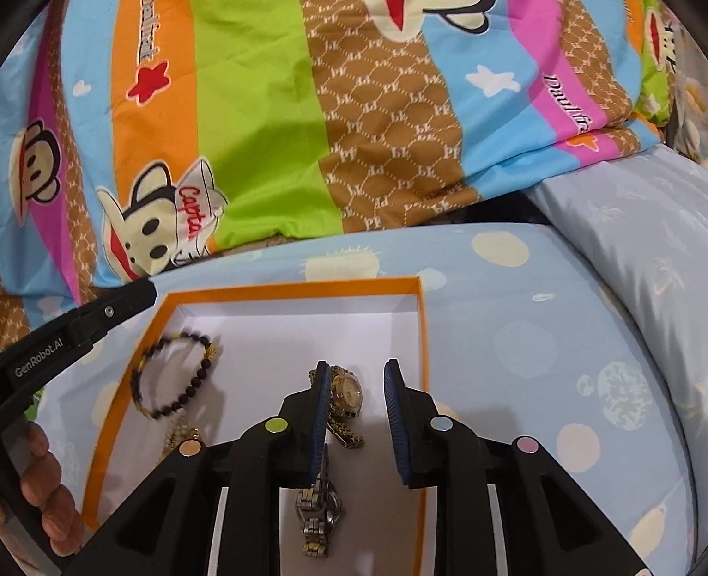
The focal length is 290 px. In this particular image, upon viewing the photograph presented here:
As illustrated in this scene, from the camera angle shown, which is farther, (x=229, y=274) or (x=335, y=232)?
(x=335, y=232)

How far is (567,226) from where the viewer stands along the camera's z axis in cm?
20.4

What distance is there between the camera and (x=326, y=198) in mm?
278

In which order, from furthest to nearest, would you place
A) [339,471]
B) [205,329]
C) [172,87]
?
1. [172,87]
2. [205,329]
3. [339,471]

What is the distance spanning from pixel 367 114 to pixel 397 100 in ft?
0.12

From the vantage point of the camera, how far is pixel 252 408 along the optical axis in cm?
15.9

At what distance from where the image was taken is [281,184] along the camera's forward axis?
0.29m

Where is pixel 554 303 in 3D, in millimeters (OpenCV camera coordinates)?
(147, 10, 172)

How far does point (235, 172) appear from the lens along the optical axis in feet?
0.94

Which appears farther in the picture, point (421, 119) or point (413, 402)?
point (421, 119)

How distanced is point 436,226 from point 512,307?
11.8 centimetres

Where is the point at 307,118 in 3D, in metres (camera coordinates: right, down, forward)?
(-0.050, -0.182, 0.267)

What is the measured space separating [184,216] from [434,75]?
1.128ft

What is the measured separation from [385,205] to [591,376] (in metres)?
0.24

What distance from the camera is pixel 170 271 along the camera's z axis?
300 millimetres

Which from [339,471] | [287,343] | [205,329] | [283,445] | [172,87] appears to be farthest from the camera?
[172,87]

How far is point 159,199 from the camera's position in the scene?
0.941 ft

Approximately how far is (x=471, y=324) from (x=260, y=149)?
10.66 inches

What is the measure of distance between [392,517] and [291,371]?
0.353 ft

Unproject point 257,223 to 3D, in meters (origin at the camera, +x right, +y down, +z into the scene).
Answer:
(-0.106, -0.071, 0.300)

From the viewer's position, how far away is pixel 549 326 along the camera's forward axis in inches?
6.32

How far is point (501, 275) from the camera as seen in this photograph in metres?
0.20

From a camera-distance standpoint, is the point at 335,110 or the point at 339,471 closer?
the point at 339,471
